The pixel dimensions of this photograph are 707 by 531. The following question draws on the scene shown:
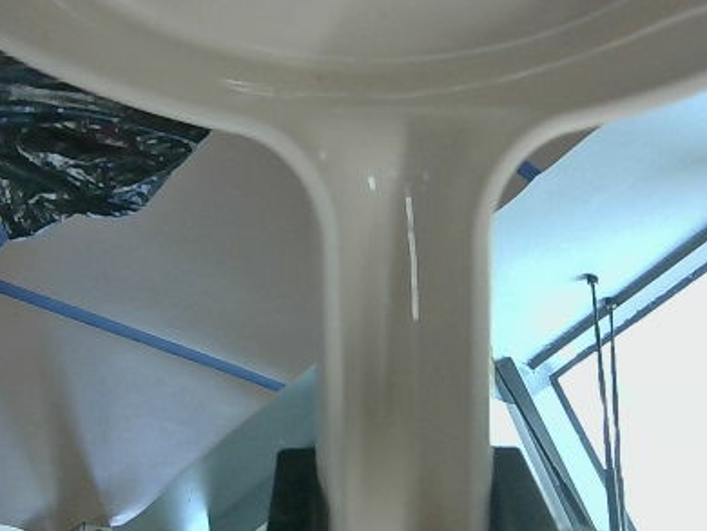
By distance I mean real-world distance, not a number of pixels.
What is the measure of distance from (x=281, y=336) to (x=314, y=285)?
0.050 m

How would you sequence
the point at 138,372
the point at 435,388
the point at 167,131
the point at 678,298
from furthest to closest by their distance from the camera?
the point at 678,298 > the point at 138,372 > the point at 167,131 > the point at 435,388

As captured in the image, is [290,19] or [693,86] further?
[290,19]

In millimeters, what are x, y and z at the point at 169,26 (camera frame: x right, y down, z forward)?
(-43, -56, 198)

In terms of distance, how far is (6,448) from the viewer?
1.899 ft

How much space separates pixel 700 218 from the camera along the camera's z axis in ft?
5.849

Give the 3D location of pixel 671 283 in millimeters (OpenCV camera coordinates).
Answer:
(712, 41, 1907)

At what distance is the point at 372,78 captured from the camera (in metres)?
0.199

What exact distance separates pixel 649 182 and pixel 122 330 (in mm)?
1360

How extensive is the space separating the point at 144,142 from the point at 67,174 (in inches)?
1.23

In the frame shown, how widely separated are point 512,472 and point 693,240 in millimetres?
1834

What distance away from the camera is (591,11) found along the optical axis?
0.207m

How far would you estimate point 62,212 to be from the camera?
0.321 metres

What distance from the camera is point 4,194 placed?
1.018 ft

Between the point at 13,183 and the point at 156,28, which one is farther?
the point at 13,183

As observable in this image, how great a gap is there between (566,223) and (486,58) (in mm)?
1534

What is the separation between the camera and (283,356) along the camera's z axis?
582 mm

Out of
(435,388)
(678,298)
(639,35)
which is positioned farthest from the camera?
(678,298)

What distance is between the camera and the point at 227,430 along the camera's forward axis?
2.062ft

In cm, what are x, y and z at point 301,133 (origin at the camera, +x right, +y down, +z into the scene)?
(-1.0, -2.4, 15.6)

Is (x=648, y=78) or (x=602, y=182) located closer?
(x=648, y=78)

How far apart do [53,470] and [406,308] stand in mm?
530

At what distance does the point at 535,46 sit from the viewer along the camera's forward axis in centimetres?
20.5
